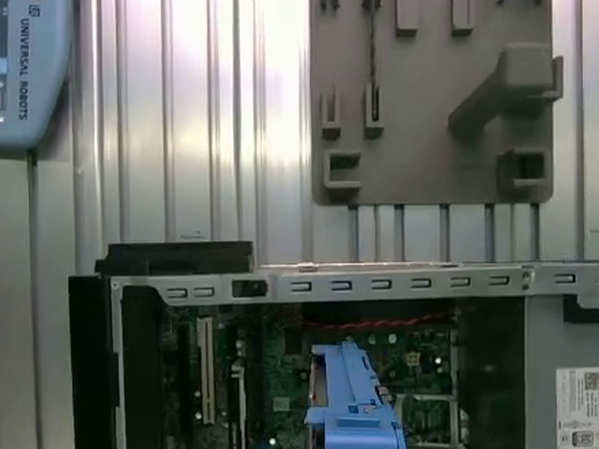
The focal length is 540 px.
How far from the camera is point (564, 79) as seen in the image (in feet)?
1.564

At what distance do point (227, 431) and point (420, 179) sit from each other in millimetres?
271

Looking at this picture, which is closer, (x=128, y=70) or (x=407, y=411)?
(x=407, y=411)

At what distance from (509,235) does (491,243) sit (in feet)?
0.056

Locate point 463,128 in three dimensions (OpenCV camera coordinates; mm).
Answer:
(140, -81, 464)

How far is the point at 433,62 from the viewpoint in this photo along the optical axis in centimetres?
47.0

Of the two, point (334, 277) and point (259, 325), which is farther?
point (259, 325)

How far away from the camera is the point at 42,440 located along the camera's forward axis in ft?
1.539

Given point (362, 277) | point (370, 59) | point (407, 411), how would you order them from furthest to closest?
point (370, 59) → point (407, 411) → point (362, 277)

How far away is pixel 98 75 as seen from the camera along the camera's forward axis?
48.9 cm

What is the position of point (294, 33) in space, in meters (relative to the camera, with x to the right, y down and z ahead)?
(-0.004, -0.165, 0.485)

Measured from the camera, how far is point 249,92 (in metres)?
0.483

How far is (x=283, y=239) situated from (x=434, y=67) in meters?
0.196

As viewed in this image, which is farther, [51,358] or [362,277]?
[51,358]

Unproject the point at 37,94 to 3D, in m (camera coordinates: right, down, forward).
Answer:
(-0.209, -0.103, 0.447)

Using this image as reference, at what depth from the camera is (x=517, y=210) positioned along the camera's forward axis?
470 millimetres

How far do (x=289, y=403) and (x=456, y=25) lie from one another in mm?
347

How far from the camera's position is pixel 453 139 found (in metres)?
0.468

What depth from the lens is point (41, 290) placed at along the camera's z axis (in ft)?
1.568

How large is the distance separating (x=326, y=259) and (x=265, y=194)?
0.256 feet

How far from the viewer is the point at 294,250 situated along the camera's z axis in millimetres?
474

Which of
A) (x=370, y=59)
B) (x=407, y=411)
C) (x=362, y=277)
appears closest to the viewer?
(x=362, y=277)

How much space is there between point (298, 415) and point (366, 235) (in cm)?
16.5
